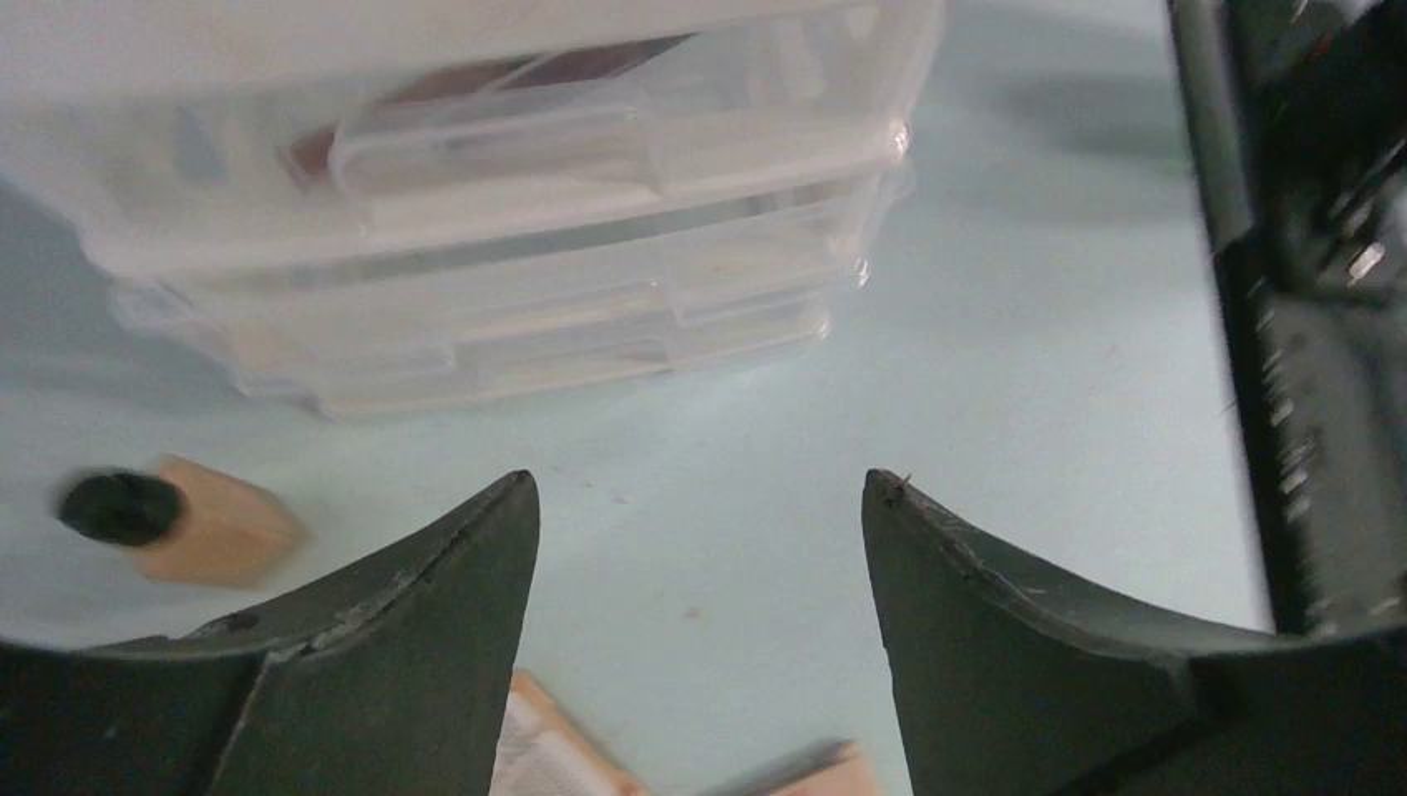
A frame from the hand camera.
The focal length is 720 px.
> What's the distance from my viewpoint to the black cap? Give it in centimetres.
about 21.5 cm
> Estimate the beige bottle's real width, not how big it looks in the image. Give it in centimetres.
about 3.9 cm
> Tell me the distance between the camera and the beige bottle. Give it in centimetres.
about 24.2 cm
